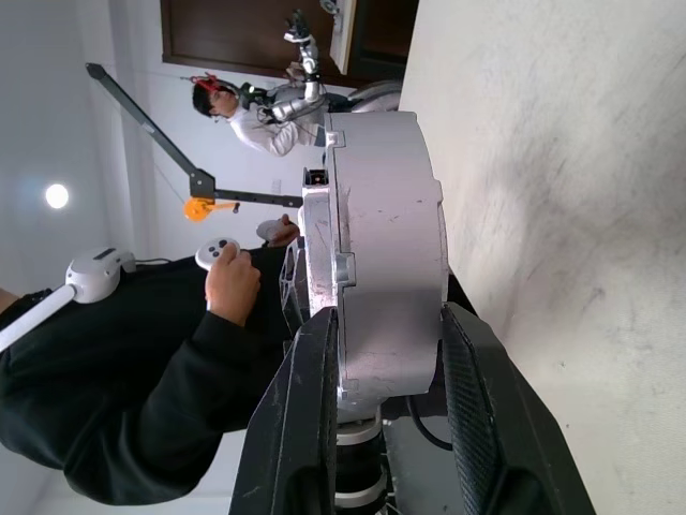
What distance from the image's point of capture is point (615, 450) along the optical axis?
0.602ft

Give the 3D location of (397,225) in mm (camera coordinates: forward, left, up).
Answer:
(96, -13, 7)

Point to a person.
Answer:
(130,366)

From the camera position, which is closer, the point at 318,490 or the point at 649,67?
the point at 318,490

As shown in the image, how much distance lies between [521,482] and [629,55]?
20.6cm

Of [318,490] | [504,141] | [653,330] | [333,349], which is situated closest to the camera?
[318,490]

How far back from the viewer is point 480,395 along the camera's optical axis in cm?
7.3

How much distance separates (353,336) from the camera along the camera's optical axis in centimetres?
9.9

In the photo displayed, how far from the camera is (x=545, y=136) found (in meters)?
0.253

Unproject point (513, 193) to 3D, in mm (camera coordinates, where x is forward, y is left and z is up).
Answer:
(283, -115, 41)

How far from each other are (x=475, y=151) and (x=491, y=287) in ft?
0.389

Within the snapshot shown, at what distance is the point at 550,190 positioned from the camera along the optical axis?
0.796 feet

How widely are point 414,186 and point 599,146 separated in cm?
15.6

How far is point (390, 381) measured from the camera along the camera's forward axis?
0.108 m

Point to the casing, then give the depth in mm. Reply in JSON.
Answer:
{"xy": [386, 259], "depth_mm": 94}

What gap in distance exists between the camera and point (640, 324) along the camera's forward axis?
17.5 cm

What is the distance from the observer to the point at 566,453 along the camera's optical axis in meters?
0.064

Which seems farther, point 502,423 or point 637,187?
point 637,187

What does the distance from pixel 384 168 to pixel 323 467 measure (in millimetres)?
66
